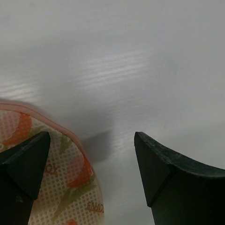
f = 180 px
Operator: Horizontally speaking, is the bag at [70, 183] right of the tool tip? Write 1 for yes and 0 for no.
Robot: 0
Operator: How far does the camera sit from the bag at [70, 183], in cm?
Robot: 15.1 centimeters
